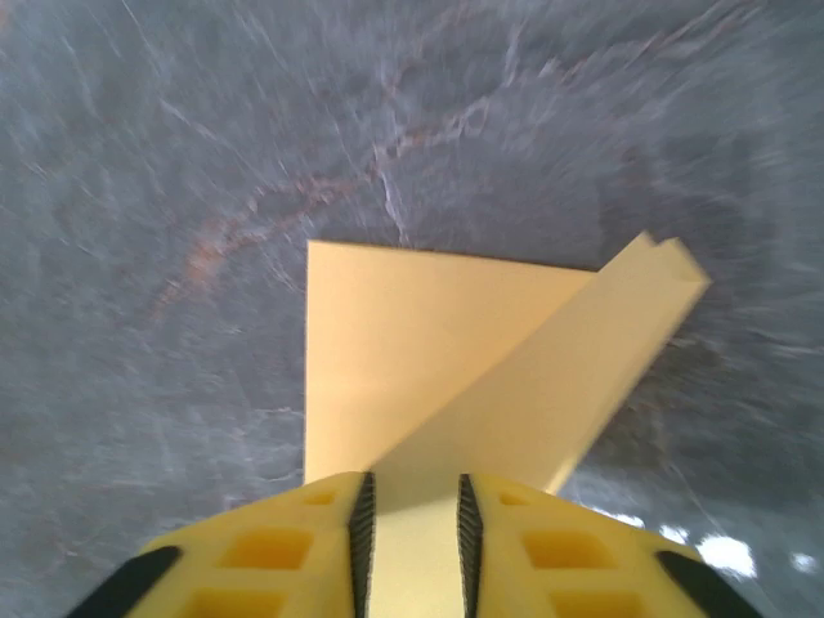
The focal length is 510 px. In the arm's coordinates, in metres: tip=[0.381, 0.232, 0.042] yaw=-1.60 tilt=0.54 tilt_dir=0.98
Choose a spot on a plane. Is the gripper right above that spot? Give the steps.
Plane: pixel (386, 346)
Spot straight below the gripper: (462, 447)
Error right in the image ≈ -0.020 m
Error up in the image ≈ 0.020 m
Image right, in the arm's axes = (cos(yaw), sin(yaw)) = (cos(-1.60), sin(-1.60)) = (-0.029, -1.000)
Image up, in the arm's axes = (-sin(yaw), cos(yaw)) = (1.000, -0.029)
Move = error right * image right + error up * image up = -0.020 * (-0.029, -1.000) + 0.020 * (1.000, -0.029) = (0.021, 0.019) m
New position = tip + move = (0.381, 0.232) + (0.021, 0.019) = (0.402, 0.251) m
Distance to move = sqrt(0.021^2 + 0.019^2) = 0.028 m
Lined up (within 0.02 m)? 0.028 >= 0.02, so no
